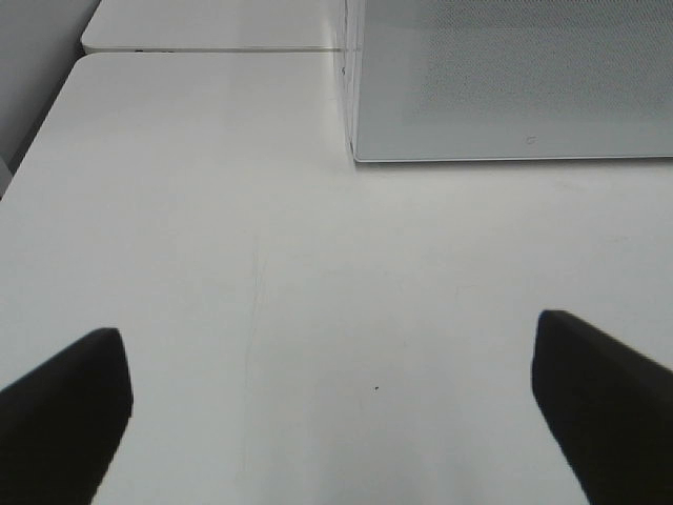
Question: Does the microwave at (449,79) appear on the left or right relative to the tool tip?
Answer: The answer is right.

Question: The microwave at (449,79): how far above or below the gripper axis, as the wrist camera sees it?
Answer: Just 3.3 centimeters up.

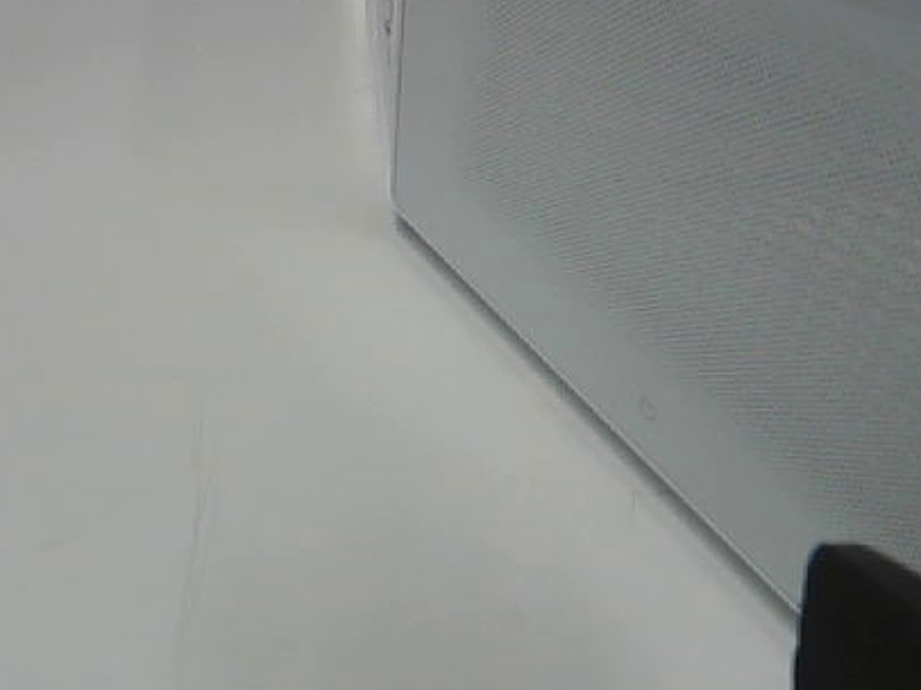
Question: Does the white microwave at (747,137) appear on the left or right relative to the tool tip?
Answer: The answer is right.

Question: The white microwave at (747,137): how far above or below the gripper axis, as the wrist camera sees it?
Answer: Just 2.0 centimeters up.

